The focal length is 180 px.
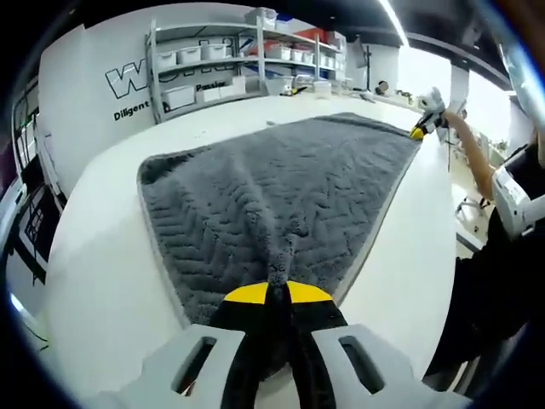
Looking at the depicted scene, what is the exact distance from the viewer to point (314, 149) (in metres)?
0.293

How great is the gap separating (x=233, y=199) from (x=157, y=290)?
0.121 m

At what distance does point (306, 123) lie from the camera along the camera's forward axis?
0.441 meters

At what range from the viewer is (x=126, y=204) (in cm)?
20.9

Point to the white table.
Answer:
(94, 256)

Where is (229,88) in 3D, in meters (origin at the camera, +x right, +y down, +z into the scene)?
(-0.656, -1.634, 2.116)

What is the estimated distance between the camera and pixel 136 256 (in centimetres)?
13.9

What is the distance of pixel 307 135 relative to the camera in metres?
0.354

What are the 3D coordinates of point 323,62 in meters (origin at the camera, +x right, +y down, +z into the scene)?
(1.051, -3.132, 3.000)

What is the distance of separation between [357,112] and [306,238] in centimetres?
79.0

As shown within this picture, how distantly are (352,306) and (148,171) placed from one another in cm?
30.9

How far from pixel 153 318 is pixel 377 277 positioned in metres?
0.183

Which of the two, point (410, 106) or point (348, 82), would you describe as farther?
point (410, 106)

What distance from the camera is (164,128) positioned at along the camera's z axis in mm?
643

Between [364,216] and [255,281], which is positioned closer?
[255,281]

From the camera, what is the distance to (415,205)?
0.616 ft

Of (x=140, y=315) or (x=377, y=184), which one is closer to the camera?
(x=140, y=315)

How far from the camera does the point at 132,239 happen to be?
0.157m
